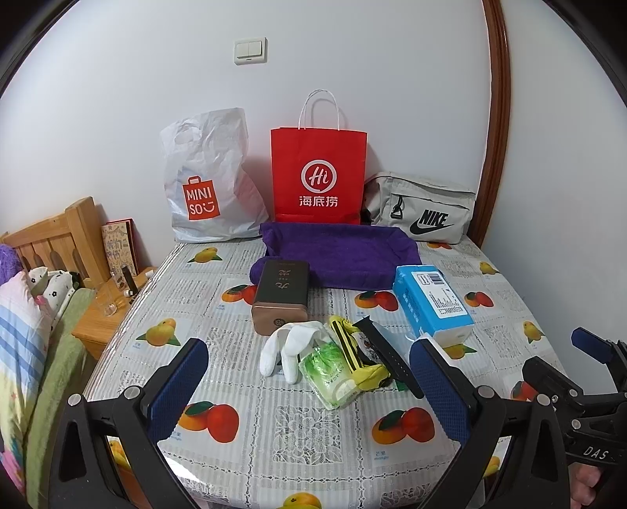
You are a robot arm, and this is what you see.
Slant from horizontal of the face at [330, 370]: 14°
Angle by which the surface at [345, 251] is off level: 0°
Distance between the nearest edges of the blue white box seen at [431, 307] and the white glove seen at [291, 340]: 5.8 inches
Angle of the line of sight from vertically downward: 58°
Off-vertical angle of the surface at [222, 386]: 90°
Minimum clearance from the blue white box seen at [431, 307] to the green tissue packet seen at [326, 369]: 5.2 inches
